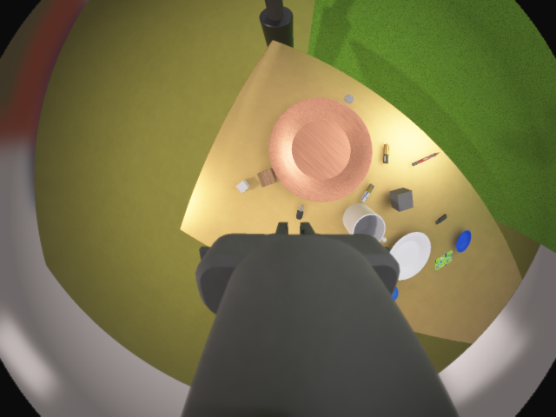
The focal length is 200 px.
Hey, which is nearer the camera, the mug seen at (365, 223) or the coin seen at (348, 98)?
The coin
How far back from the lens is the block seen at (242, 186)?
Approx. 18.5 inches
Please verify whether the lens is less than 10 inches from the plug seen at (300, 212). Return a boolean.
False
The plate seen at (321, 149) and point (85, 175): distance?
Approx. 95.2 inches
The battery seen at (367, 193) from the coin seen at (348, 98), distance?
Approx. 9.6 inches
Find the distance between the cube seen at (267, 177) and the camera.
Approx. 17.7 inches
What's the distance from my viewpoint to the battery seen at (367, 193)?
Approx. 18.1 inches
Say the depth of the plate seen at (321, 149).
Approx. 17.7 inches
